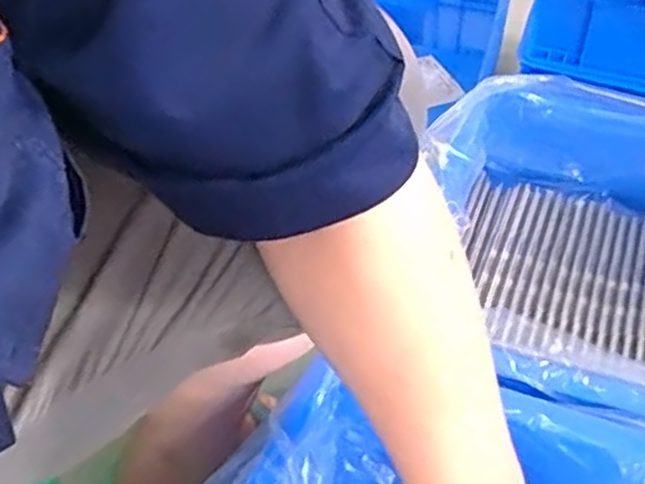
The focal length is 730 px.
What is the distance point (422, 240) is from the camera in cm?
30.2

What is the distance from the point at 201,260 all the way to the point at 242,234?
7.9 cm

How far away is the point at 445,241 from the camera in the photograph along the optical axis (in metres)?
0.310

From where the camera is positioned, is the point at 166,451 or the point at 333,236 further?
the point at 166,451

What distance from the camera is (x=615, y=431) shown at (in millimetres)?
415

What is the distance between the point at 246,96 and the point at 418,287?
106mm

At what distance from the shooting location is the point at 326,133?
25.3 centimetres

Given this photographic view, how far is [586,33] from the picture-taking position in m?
0.640

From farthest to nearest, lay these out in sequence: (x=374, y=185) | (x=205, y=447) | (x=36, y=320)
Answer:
1. (x=205, y=447)
2. (x=374, y=185)
3. (x=36, y=320)

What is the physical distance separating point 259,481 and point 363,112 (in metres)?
0.240

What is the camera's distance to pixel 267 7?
221mm

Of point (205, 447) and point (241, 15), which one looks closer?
point (241, 15)

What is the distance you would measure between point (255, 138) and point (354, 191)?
45mm

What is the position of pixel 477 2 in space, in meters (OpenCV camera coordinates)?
(0.217, -0.336, 0.985)

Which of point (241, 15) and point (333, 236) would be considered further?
point (333, 236)

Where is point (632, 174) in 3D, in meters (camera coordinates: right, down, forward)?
(0.285, -0.062, 0.634)

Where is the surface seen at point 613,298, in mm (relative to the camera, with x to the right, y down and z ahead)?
(232, 45, 557)

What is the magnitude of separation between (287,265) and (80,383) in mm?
131

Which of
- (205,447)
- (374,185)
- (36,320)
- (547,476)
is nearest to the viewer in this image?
(36,320)

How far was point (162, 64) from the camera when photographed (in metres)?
0.215

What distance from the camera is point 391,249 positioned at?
29.3 centimetres

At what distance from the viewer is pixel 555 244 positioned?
1.984ft

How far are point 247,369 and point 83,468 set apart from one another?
0.806 feet
